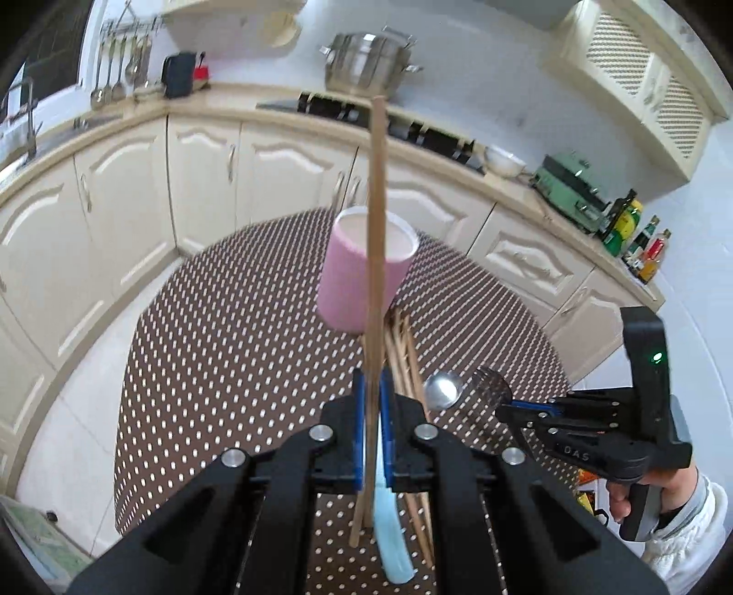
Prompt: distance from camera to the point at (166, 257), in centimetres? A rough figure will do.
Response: 109 centimetres.

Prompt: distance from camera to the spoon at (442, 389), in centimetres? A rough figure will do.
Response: 27 centimetres.

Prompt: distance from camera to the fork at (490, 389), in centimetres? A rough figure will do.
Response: 30 centimetres.

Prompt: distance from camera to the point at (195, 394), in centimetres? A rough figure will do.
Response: 20 centimetres.

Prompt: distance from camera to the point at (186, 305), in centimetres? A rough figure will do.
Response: 26 centimetres.

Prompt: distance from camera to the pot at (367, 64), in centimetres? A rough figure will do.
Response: 66 centimetres.

